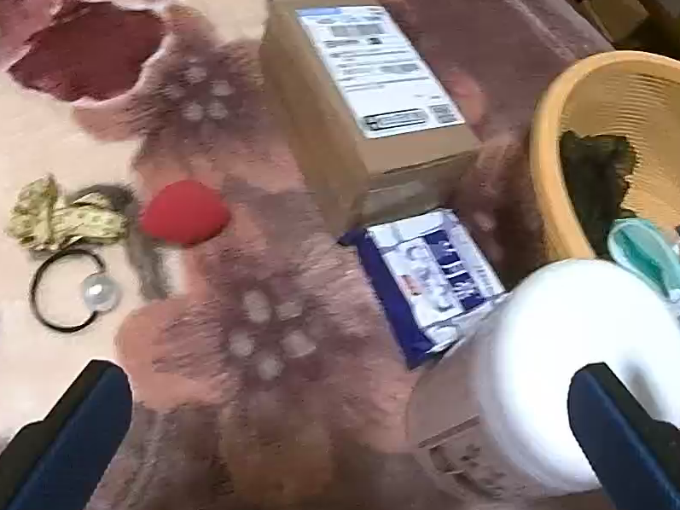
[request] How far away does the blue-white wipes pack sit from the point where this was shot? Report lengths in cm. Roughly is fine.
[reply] Its depth is about 33 cm.
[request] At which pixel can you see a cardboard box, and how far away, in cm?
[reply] (369, 92), 33 cm
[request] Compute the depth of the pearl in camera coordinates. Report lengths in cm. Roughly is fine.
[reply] Somewhere near 29 cm.
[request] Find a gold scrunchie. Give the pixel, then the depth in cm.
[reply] (61, 220), 29 cm
